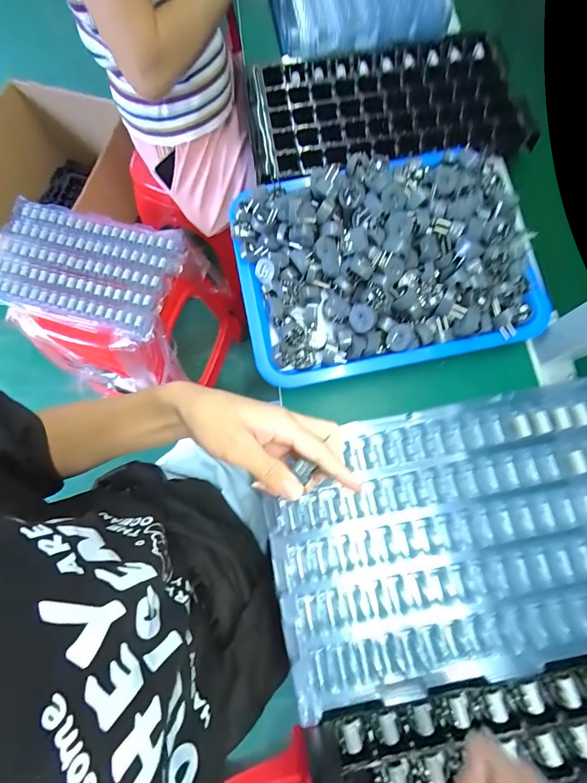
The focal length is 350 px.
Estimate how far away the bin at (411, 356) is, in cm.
39.7
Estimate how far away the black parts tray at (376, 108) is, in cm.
46.3
